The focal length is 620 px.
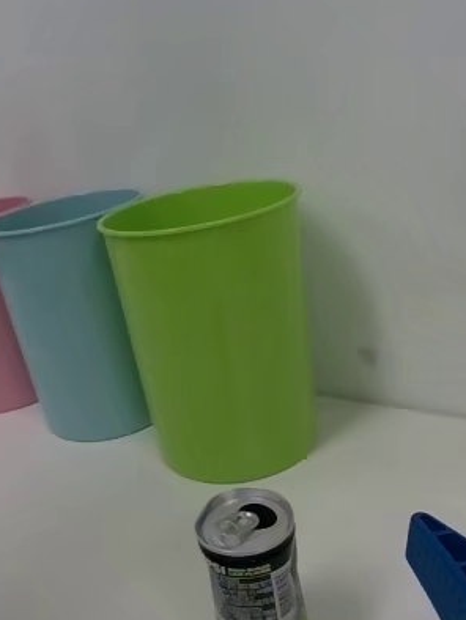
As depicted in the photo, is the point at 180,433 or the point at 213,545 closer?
the point at 213,545

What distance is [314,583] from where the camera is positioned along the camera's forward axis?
1.309 feet

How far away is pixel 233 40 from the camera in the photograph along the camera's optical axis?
53.8 cm

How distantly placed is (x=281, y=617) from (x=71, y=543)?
21.7cm

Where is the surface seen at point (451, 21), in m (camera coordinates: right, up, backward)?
(0.149, 0.198, -0.458)

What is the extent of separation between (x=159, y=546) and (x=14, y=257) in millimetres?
275

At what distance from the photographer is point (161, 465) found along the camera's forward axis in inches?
21.78

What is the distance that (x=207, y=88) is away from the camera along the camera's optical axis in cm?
56.8

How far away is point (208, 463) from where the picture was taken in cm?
51.0

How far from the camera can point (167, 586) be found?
41.0 cm

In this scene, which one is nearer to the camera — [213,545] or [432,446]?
[213,545]

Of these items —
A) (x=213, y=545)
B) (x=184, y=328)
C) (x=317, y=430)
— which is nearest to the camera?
(x=213, y=545)

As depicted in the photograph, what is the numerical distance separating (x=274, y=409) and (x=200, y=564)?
0.14 metres

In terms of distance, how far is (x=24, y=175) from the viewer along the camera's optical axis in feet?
2.40

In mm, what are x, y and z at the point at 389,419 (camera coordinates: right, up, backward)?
(142, -101, -573)

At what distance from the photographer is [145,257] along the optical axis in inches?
17.66

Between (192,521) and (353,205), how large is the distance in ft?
0.96

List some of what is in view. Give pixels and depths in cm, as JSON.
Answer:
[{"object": "can", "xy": [254, 612], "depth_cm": 30.5}]
